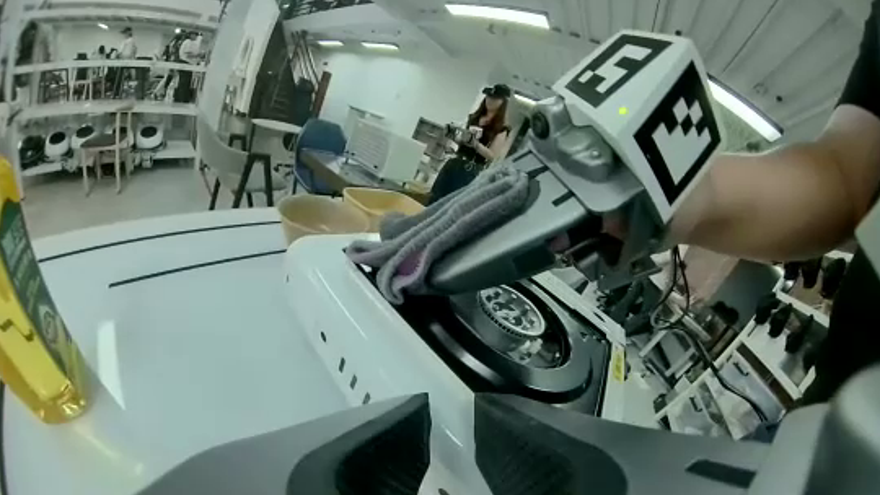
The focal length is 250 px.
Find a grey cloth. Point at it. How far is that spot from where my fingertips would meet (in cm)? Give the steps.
Where the fingertips would meet: pixel (467, 389), depth ~ 11.0 cm
Grey cloth: pixel (414, 241), depth ~ 14.4 cm
Forward = object depth - fingertip depth = 14.4 - 11.0 = 3.4 cm
Right of the fingertips ~ -2.9 cm
Down from the fingertips ~ -7.4 cm
Distance = sqrt(forward**2 + right**2 + down**2) = sqrt(3.4**2 + (-2.9)**2 + (-7.4)**2) = 8.6 cm
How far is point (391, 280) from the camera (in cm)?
15.3
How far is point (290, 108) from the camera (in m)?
2.27
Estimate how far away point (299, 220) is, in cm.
31.1
